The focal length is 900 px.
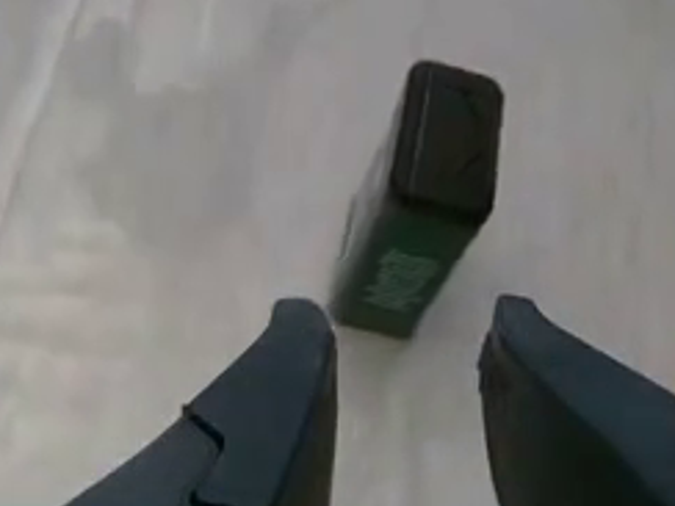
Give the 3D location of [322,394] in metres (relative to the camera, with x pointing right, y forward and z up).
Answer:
(-0.001, 0.083, -0.013)

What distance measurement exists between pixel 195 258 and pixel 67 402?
0.069 metres

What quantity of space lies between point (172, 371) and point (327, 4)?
0.653 feet

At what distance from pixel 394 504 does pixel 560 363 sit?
0.743ft

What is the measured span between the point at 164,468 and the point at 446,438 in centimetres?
26.0

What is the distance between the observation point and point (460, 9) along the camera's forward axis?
43.6cm

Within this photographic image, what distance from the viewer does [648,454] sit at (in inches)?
2.70

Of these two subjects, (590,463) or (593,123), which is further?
(593,123)

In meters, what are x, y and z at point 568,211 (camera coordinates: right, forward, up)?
(0.098, 0.383, 0.018)

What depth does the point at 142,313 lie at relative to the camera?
1.034 feet

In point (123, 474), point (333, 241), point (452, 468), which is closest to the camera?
point (123, 474)

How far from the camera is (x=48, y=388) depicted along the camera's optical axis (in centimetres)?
29.4

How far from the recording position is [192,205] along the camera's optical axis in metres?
0.343

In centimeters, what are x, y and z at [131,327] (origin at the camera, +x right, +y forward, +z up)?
(-7.2, 31.2, -2.6)

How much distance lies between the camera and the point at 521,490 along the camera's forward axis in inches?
3.54

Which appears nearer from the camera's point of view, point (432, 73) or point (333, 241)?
point (432, 73)

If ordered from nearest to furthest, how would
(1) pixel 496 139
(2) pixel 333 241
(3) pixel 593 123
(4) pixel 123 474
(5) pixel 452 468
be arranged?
(4) pixel 123 474 → (1) pixel 496 139 → (5) pixel 452 468 → (2) pixel 333 241 → (3) pixel 593 123

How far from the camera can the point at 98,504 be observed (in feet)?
0.207

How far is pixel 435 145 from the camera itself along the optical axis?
10.70 inches

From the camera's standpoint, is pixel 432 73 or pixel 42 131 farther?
pixel 42 131

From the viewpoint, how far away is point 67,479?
0.281 m

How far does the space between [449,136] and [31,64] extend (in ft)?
0.611

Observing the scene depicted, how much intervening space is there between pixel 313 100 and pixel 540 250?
0.375ft
